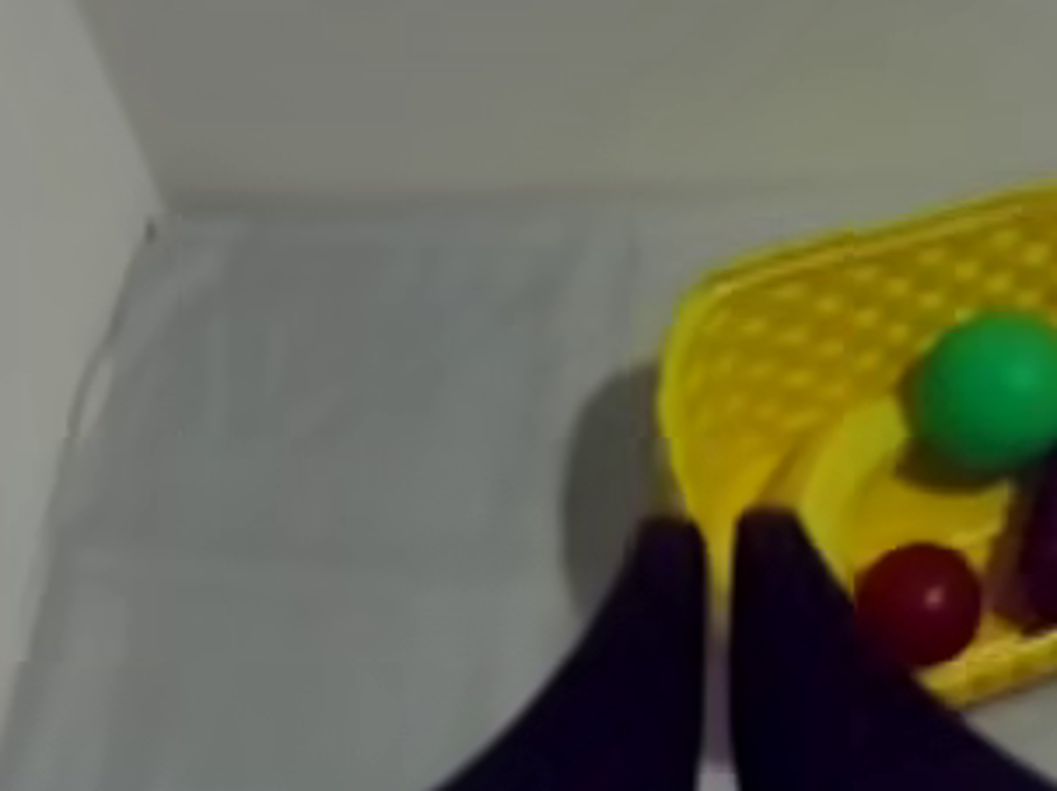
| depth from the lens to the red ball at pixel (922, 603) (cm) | 47.4 |
